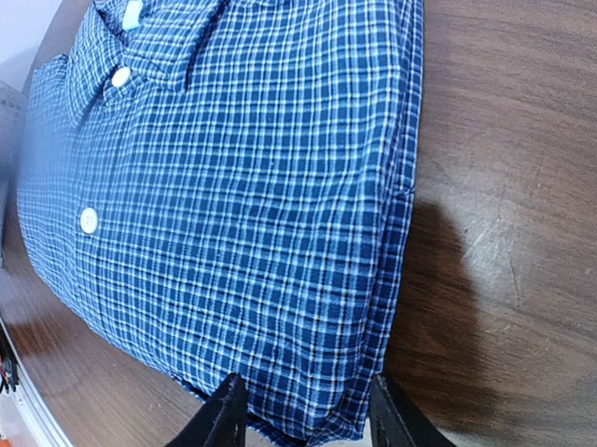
Depth estimate for point (492, 323), please. Use centimeters.
Answer:
9.4 centimeters.
depth of point (324, 117)
Use centimeters.
Answer:
10.4 centimeters.
Please tell me the depth of point (80, 243) as seen from the camera. Use centimeters.
Answer:
13.6 centimeters.
What's the depth of point (353, 309) in this frame (centimeters)?
Answer:
8.8 centimeters.
Give me the depth of point (548, 412). Use centimeters.
Answer:
7.9 centimeters.
Would you say point (484, 289) lies more than 5 centimeters from where the camera is?
Answer:
Yes.
Tell me how far into the scene point (431, 369) sits, measured from the camera. Use centimeters.
Answer:
10.2 centimeters.
